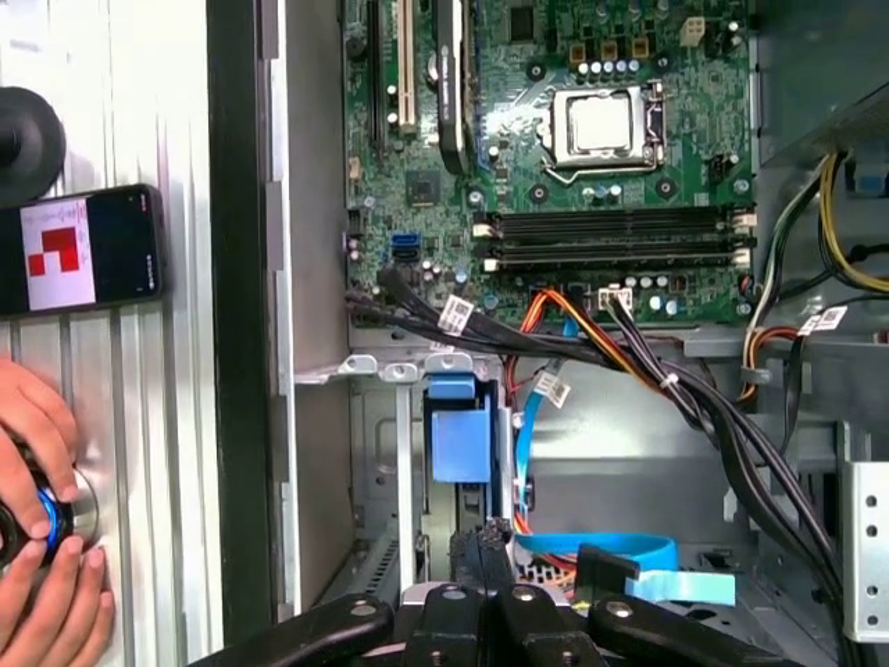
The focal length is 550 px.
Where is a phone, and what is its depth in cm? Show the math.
Position in the image: (78, 250)
Edges: (75, 195), (85, 308)
Size in the image = sqrt((85 - 75)**2 + (308 - 195)**2) = 113 px
Real size ~ 7.8 cm
Depth = focal length * real size / size in the image = 550 * 7.8 / 113 = 38.0 cm
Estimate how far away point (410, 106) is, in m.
0.33
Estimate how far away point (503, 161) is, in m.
0.34
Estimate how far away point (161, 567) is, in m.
0.39
